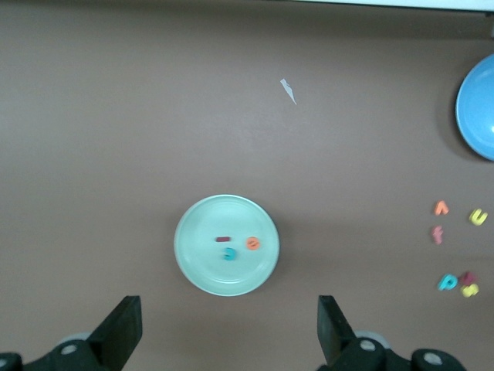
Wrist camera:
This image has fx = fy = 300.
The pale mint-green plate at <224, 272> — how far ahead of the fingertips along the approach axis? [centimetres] 41.6
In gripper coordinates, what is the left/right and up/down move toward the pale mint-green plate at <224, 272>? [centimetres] 4.0 left / 14.0 down
